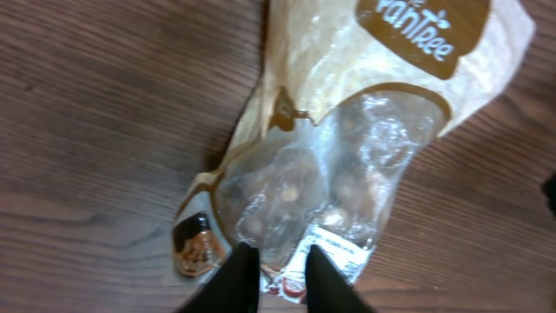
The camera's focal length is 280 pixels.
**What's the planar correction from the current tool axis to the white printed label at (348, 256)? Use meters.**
right: 0.042; down: 0.054

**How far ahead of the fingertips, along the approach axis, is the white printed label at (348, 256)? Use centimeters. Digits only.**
5.3

